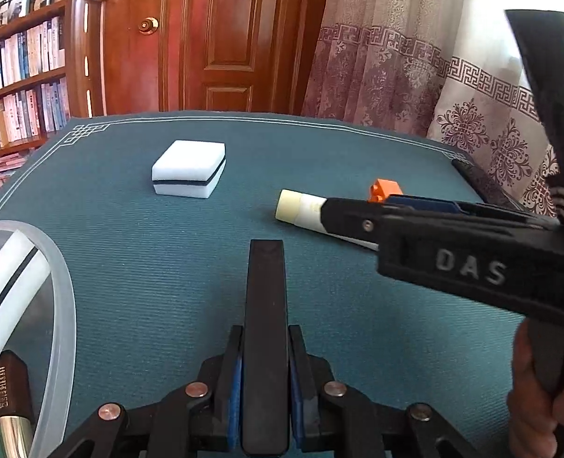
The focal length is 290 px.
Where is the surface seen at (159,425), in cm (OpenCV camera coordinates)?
(-3.0, 4.9, 5.4)

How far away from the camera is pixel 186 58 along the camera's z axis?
877 millimetres

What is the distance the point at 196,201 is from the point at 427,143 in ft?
1.507

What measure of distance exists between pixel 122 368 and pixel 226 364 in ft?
0.227

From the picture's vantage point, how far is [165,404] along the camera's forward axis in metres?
0.063

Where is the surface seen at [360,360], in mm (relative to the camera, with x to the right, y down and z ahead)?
(43, 69, 138)

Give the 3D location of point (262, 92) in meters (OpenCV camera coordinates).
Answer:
(-0.066, -0.529, 1.017)

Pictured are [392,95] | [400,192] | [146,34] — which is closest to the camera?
[400,192]

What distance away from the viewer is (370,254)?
0.206 m

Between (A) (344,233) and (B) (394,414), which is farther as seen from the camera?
(A) (344,233)

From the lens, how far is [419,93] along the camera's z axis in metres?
0.517

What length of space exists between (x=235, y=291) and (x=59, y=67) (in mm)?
1066

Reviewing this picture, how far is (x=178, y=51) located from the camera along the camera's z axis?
85.2cm

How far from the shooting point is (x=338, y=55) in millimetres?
596

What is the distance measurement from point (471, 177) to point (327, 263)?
34.6 cm

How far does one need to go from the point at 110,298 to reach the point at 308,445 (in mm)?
137

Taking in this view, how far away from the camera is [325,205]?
146mm

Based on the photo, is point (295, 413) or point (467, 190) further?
point (467, 190)

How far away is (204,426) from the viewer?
0.060 metres

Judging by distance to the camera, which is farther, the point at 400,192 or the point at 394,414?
the point at 400,192

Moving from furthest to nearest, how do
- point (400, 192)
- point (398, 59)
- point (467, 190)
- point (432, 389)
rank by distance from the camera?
point (398, 59)
point (467, 190)
point (400, 192)
point (432, 389)

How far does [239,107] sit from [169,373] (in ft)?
3.523

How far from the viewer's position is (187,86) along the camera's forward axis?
0.945 m
